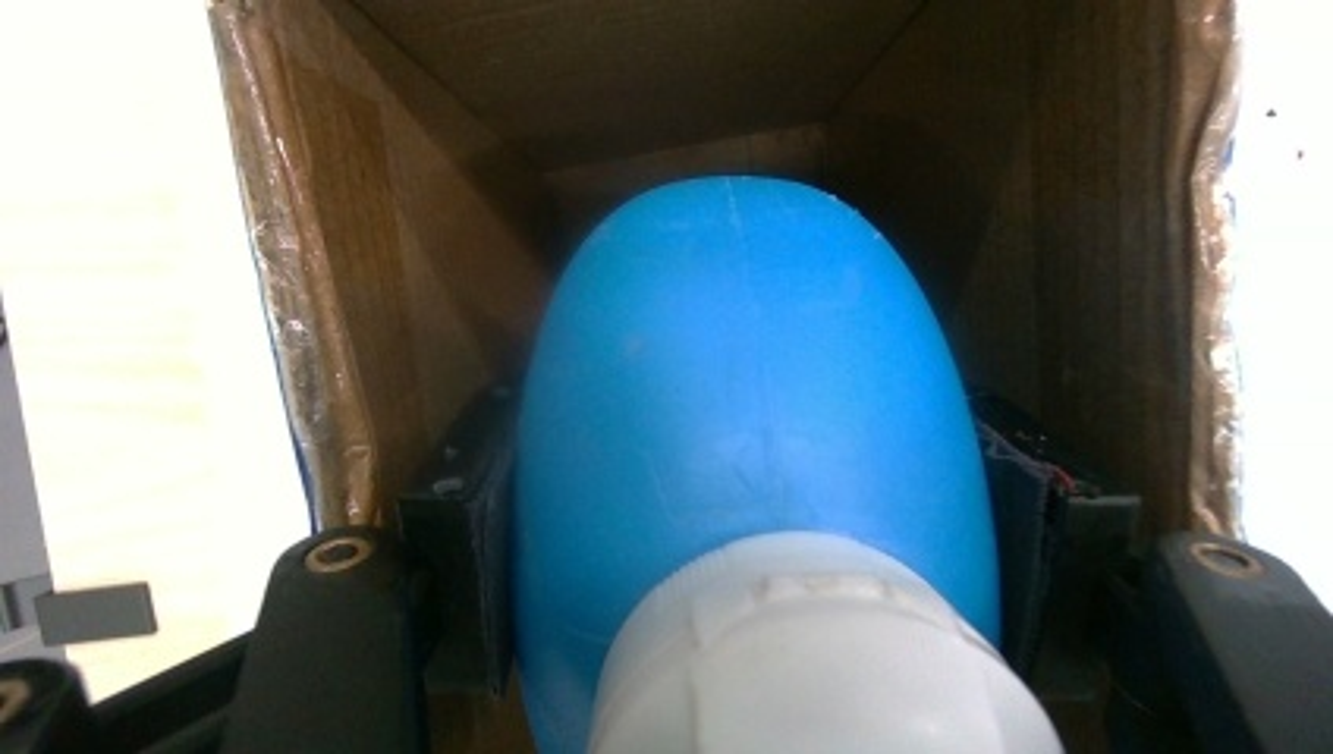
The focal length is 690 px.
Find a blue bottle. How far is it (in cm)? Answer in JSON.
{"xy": [746, 409], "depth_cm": 7.1}
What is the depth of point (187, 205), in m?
0.248
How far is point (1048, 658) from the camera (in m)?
0.075
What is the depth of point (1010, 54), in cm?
10.0
